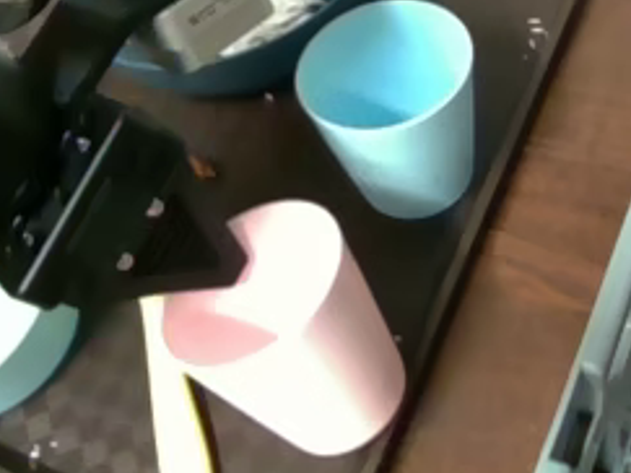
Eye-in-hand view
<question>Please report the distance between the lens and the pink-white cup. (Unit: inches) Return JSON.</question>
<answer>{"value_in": 12.3}</answer>
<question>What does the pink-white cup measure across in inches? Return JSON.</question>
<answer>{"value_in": 2.8}</answer>
